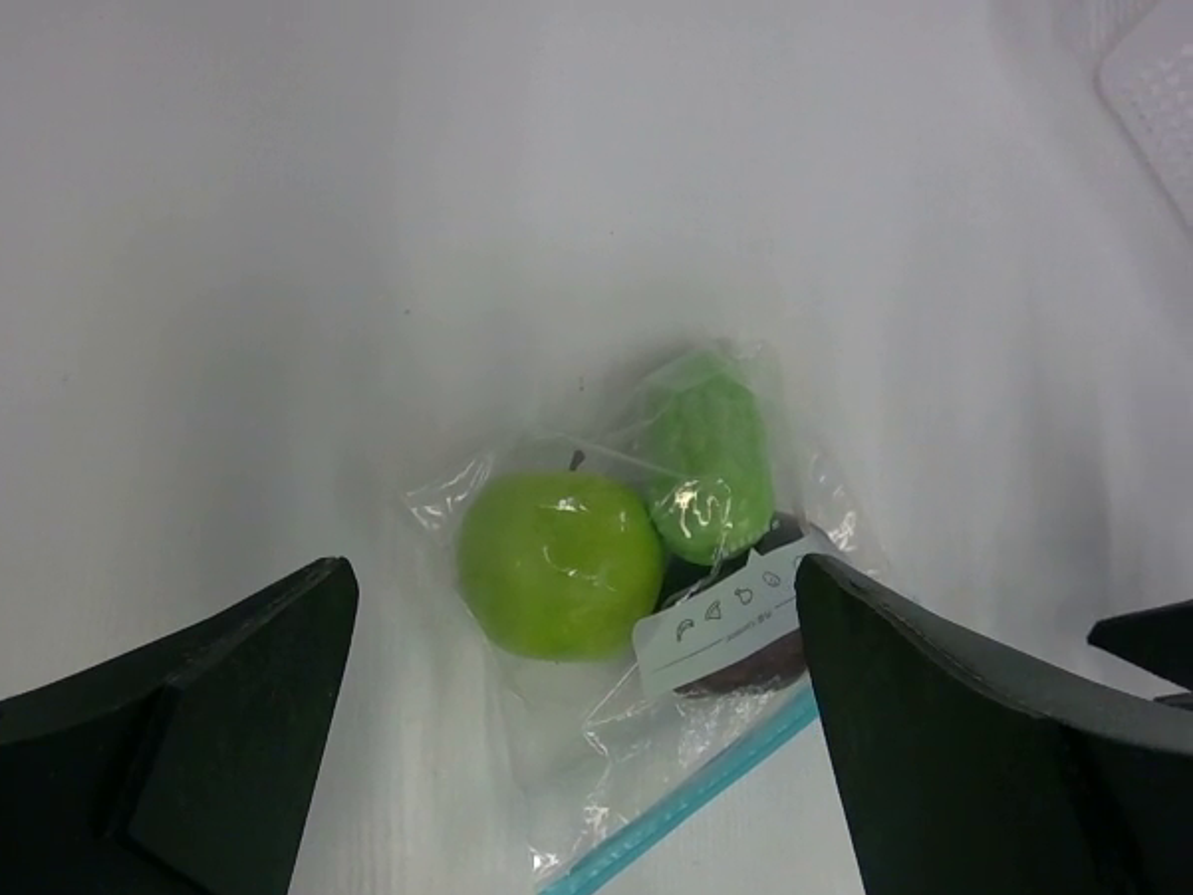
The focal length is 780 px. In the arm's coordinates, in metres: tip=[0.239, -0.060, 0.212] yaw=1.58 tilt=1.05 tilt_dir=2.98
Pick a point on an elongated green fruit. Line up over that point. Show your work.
Elongated green fruit: at (711, 469)
Where the gripper would land: (465, 587)
Offset right in the image ≈ 0.088 m
Offset up in the image ≈ 0.044 m
Image right, in the arm's axes = (cos(yaw), sin(yaw)) = (cos(1.58), sin(1.58)) = (-0.009, 1.000)
Image up, in the arm's axes = (-sin(yaw), cos(yaw)) = (-1.000, -0.009)
Move = offset right × image right + offset up × image up = 0.088 × (-0.009, 1.000) + 0.044 × (-1.000, -0.009) = (-0.045, 0.088) m
Target = tip + move = (0.239, -0.060) + (-0.045, 0.088) = (0.194, 0.028) m
Length of the move = √((-0.045)² + 0.088²) = 0.099 m
Already lined up (within 0.02 m)? 0.099 ≥ 0.02, so no
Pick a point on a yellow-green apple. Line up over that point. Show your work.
Yellow-green apple: at (558, 562)
Where the gripper would land: (465, 587)
Offset right in the image ≈ 0.029 m
Offset up in the image ≈ 0.009 m
Image right, in the arm's axes = (cos(yaw), sin(yaw)) = (cos(1.58), sin(1.58)) = (-0.009, 1.000)
Image up, in the arm's axes = (-sin(yaw), cos(yaw)) = (-1.000, -0.009)
Move = offset right × image right + offset up × image up = 0.029 × (-0.009, 1.000) + 0.009 × (-1.000, -0.009) = (-0.009, 0.029) m
Target = tip + move = (0.239, -0.060) + (-0.009, 0.029) = (0.230, -0.031) m
Length of the move = √((-0.009)² + 0.029²) = 0.030 m
Already lined up (within 0.02 m)? 0.030 ≥ 0.02, so no
